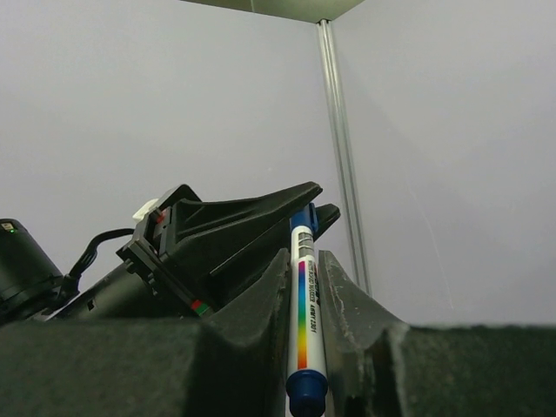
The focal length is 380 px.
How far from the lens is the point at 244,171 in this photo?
31.69 inches

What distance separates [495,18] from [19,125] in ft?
2.648

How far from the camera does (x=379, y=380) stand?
0.136 ft

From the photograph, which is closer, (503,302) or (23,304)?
(23,304)

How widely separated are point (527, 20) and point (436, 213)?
0.376 meters

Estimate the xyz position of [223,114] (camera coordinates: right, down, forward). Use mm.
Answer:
(-112, -195, 797)

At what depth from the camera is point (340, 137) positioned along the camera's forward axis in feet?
3.100

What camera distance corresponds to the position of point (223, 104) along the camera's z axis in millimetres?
800

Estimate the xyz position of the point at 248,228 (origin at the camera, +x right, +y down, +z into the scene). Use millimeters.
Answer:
(-14, 10, 191)

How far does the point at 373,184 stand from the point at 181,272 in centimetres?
75.6

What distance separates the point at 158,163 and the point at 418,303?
621mm

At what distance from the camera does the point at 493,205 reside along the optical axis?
662 millimetres

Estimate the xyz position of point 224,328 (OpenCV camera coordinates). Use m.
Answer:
(-0.010, 0.023, 0.073)

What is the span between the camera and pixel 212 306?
199 millimetres

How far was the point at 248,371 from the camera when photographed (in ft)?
0.165

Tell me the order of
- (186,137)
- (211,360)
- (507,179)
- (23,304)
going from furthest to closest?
(186,137)
(507,179)
(23,304)
(211,360)

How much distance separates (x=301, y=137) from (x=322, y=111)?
0.104m

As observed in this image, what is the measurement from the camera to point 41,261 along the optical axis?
24.0 cm

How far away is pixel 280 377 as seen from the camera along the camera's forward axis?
8.2cm

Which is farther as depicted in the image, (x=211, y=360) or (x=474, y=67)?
(x=474, y=67)

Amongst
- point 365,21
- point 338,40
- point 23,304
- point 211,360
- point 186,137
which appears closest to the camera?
point 211,360

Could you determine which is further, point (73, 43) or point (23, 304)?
point (73, 43)

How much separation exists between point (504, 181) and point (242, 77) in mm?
573
